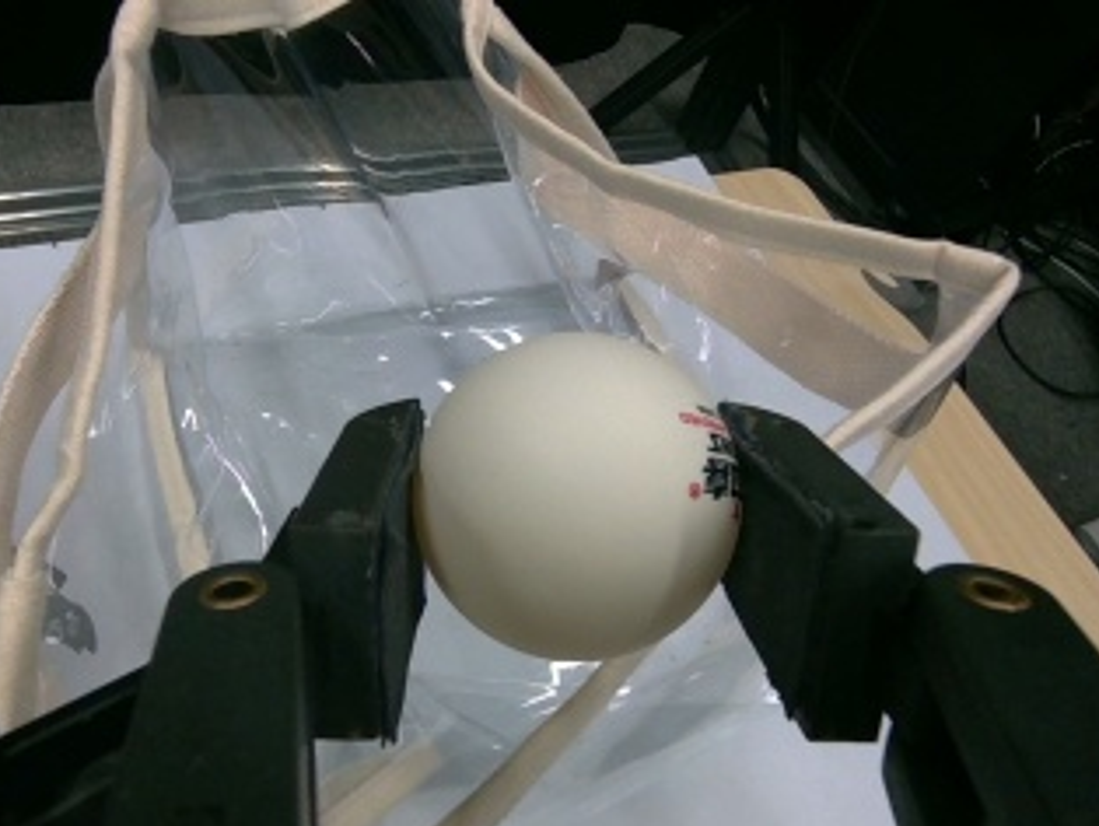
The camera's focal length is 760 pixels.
Vertical direction in the photo, the bag seen at column 320, row 257 to the white ping-pong ball: down.
Left/right direction to push the bag seen at column 320, row 257 to the white ping-pong ball: right.
The depth of the bag seen at column 320, row 257 relative to the white ping-pong ball, from the camera's perspective: farther.
